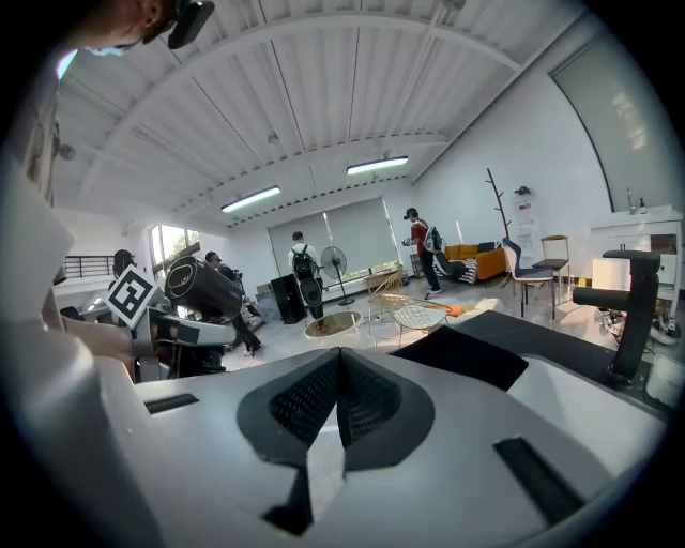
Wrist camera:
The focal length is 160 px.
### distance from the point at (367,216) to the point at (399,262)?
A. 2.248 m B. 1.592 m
B

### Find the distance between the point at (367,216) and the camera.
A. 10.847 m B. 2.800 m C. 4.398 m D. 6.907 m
C

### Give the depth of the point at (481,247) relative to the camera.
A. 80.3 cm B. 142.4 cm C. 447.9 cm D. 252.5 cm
D

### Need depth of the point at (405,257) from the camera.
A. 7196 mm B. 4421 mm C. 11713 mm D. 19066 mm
B

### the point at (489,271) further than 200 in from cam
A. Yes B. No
B

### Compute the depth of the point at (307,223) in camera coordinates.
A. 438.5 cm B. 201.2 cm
A

